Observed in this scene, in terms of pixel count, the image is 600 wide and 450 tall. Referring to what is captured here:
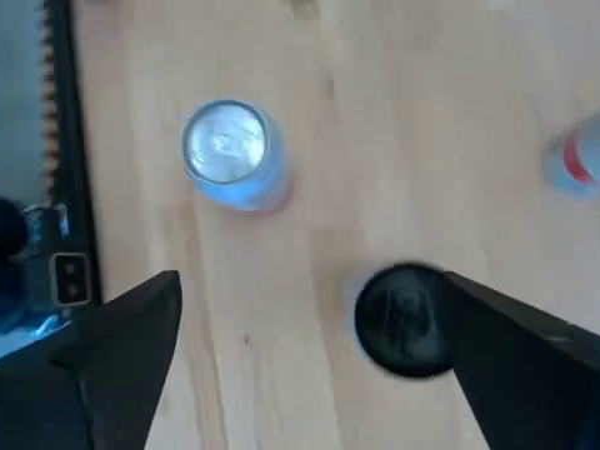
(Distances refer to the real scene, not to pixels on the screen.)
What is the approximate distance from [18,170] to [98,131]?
107.3 centimetres

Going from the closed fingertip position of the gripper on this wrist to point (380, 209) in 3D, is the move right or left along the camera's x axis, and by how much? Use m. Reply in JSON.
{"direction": "right", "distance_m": 0.065}

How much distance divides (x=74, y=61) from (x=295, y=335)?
0.333 metres

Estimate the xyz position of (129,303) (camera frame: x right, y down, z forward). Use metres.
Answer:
(-0.035, 0.016, 0.081)

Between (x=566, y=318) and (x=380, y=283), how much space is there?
23.3cm

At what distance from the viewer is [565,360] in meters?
0.068

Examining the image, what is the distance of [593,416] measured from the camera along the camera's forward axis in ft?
0.209

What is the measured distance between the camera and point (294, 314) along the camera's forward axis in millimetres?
348

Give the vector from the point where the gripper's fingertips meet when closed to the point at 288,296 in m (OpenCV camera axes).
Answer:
(-0.014, 0.043, 0.240)

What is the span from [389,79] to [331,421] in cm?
29.5

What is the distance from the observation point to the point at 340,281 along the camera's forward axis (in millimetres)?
348

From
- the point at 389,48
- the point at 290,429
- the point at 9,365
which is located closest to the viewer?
the point at 9,365

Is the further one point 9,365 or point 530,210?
point 530,210

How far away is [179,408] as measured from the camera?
346mm

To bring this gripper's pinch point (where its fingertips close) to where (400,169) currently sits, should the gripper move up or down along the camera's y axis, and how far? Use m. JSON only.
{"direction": "up", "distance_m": 0.066}

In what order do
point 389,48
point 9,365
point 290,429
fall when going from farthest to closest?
point 389,48
point 290,429
point 9,365

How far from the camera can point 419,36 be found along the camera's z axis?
0.364 metres

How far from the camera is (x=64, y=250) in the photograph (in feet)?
1.073

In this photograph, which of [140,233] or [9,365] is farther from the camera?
[140,233]

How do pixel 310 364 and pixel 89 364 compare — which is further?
pixel 310 364

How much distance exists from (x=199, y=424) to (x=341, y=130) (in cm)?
28.2

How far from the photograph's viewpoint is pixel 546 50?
35.7 centimetres

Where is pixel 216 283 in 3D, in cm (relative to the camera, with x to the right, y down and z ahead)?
(-7.3, 5.1, 35.3)

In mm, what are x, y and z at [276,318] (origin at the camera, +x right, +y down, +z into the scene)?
(-20, 79, 348)

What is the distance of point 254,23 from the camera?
0.373 m

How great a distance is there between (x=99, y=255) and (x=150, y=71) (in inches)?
7.01

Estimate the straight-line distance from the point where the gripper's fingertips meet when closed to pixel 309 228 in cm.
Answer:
24.5
